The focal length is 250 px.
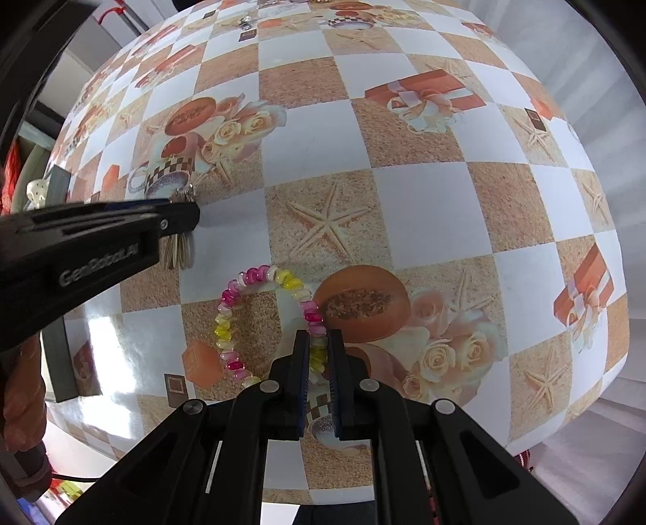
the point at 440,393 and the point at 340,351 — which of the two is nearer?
the point at 340,351

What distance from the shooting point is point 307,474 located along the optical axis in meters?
0.116

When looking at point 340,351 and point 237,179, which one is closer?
point 340,351

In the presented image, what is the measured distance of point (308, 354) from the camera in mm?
100

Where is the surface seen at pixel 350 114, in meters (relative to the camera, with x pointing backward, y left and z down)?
(-0.143, -0.023, -0.110)

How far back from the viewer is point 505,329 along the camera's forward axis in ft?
0.378

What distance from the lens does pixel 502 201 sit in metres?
0.125

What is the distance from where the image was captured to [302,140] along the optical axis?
14.4 cm

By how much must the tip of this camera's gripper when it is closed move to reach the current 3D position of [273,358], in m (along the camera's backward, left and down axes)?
(-0.003, 0.025, 0.010)

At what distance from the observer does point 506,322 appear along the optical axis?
11.6cm

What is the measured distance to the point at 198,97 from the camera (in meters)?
0.163

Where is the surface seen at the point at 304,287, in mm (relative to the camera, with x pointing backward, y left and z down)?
(-130, 6, 6)

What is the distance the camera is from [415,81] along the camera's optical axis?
0.462 feet

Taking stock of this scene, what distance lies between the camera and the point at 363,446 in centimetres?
11.5

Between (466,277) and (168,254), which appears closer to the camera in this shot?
(466,277)

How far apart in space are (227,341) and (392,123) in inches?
6.86

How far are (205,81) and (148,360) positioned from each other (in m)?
0.248

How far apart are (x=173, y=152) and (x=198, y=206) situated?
2.74 inches

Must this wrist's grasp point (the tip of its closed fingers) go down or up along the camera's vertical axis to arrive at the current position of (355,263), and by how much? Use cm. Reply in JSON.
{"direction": "up", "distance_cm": 4.3}

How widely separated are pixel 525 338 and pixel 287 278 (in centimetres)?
15.3

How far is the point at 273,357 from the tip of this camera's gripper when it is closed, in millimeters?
27

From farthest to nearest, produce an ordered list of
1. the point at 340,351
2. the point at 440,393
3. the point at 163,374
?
1. the point at 163,374
2. the point at 440,393
3. the point at 340,351

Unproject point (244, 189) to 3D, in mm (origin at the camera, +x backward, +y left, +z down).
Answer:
(-145, 45, -54)

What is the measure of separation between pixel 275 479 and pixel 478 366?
143mm

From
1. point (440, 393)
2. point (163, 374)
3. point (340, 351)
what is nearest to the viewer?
point (340, 351)

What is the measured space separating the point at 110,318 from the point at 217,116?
0.610 ft

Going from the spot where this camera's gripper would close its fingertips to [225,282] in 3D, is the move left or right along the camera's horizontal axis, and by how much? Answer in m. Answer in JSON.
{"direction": "left", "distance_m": 0.055}
